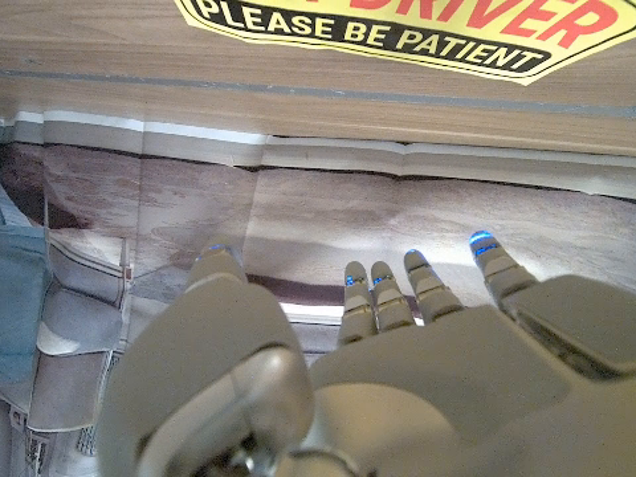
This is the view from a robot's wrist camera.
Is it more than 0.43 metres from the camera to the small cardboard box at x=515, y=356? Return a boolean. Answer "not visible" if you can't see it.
not visible

depth from camera for the sticker at x=424, y=31
Report lengths in m. Number only. Answer "not visible" if you can't see it.
0.20

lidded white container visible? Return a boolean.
False

